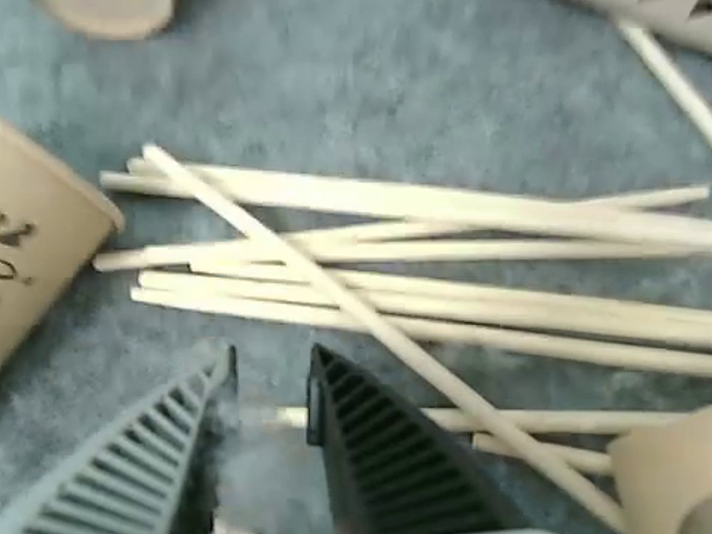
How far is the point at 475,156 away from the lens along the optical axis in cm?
20.5

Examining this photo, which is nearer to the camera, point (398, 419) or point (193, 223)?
point (398, 419)

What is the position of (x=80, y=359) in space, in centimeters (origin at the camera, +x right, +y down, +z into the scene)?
(-7.8, 2.6, 18.6)

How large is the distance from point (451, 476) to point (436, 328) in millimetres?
92

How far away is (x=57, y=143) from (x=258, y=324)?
85 millimetres

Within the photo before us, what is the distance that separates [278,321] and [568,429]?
8.2 centimetres

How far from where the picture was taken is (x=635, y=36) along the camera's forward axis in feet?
0.708

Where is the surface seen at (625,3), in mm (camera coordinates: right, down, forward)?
(81, -80, 211)

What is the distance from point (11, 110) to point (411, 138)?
0.409 feet

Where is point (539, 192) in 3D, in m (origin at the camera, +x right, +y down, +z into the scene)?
(0.053, -0.022, 0.202)

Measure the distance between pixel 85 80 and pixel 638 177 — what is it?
170mm

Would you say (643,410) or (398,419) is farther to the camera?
(643,410)

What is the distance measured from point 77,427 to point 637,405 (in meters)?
0.151

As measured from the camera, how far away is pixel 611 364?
0.189 metres

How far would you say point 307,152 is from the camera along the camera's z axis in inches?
7.99

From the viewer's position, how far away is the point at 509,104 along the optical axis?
0.689ft

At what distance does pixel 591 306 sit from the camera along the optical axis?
0.192 metres

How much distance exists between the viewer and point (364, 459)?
0.100m

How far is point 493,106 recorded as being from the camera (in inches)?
8.26

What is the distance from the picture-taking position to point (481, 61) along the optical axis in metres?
0.214
